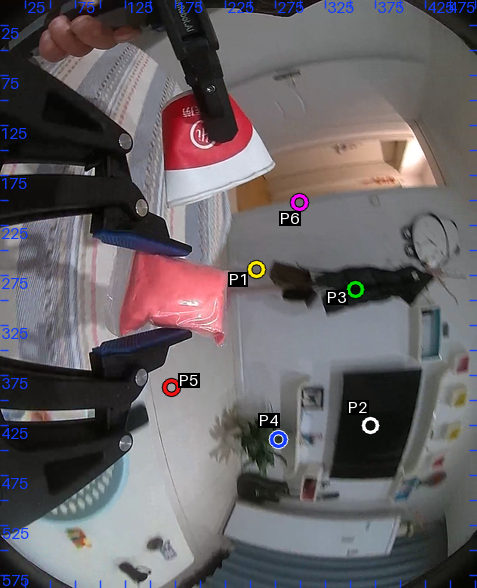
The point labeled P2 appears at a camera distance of 1.31 meters.
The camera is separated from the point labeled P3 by 1.11 meters.
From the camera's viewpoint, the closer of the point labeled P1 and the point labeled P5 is the point labeled P5.
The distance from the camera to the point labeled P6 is 1.70 meters.
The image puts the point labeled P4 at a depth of 1.53 meters.
